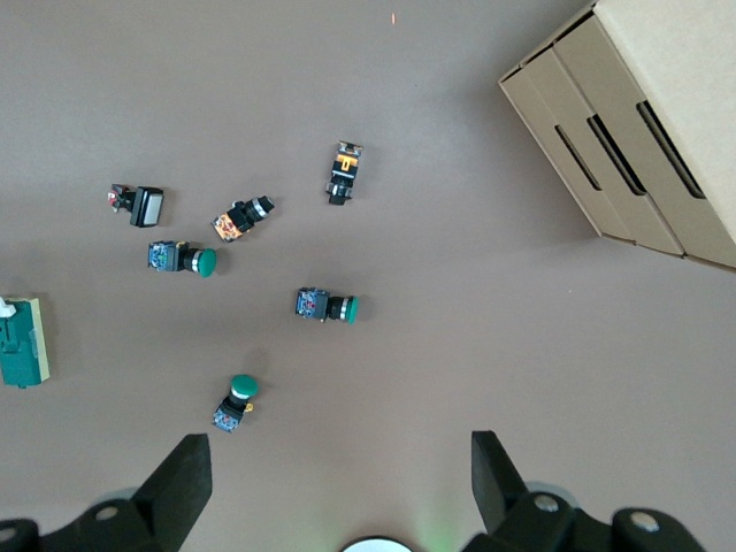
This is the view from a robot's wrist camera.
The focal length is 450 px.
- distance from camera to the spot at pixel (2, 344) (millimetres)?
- 579 mm
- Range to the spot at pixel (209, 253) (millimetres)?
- 576 mm
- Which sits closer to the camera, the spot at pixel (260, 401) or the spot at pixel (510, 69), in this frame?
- the spot at pixel (510, 69)
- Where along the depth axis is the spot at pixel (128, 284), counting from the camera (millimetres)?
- 605 mm
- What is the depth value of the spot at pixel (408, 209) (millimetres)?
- 579 mm
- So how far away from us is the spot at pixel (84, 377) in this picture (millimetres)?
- 637 mm
